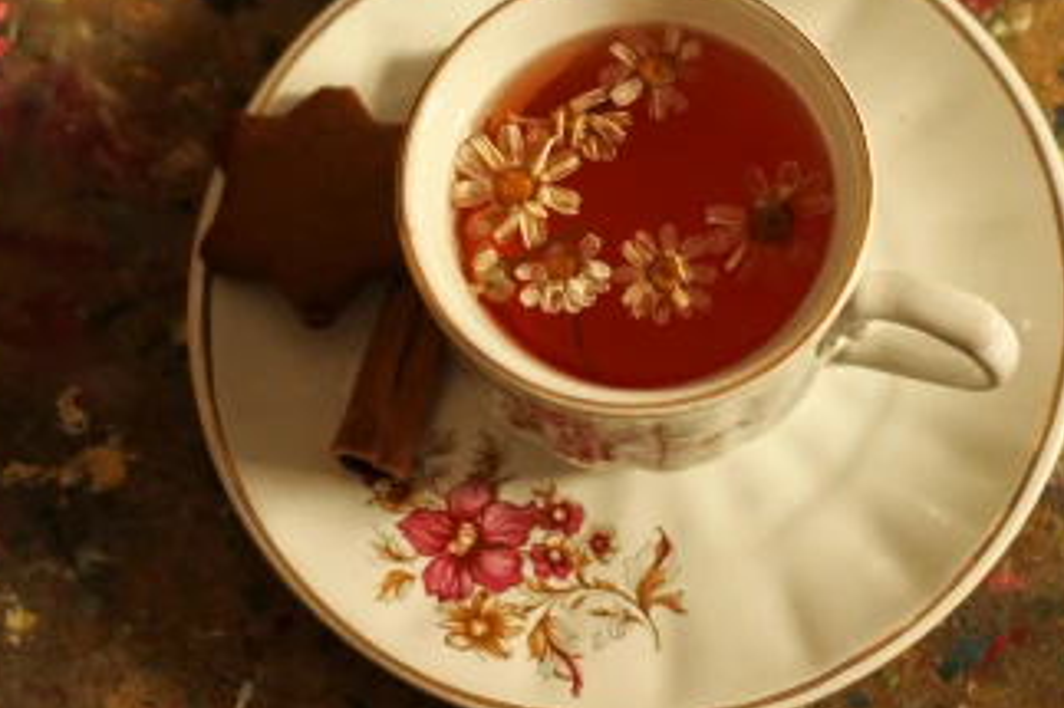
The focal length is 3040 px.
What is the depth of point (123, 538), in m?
0.534
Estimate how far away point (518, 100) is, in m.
0.485
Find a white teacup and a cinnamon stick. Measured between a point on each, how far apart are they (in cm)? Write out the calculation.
White teacup: pixel (792, 350), depth ≈ 45.7 cm
Cinnamon stick: pixel (393, 386), depth ≈ 49.4 cm
Offset in the image plane ≈ 6.5 cm
Depth offset = 49.4 − 45.7 = 3.7 cm
Total distance = √(offset in the image plane² + depth offset²) = √(6.5² + 3.7²) = 7.5 cm
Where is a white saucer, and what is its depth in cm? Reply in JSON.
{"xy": [739, 521], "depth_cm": 49.7}
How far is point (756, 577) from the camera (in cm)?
49.5
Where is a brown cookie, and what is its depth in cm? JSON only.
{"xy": [308, 202], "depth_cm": 49.6}
